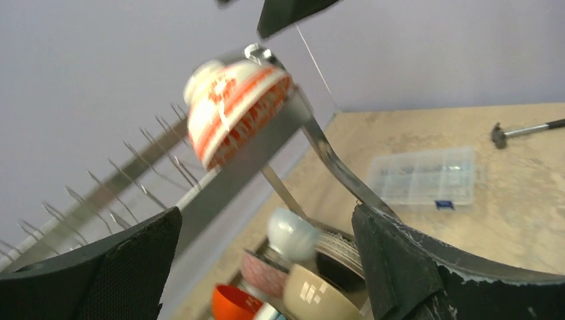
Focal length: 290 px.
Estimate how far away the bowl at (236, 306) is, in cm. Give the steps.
Real size ≈ 8.0 cm
Opposite edges: (212, 302), (262, 302)
Size in the image = 262 - 212 = 50 px
Depth = focal length * real size / size in the image = 290 * 8.0 / 50 = 46.4 cm
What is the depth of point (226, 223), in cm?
78.3
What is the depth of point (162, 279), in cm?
12.5
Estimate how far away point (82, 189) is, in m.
0.58
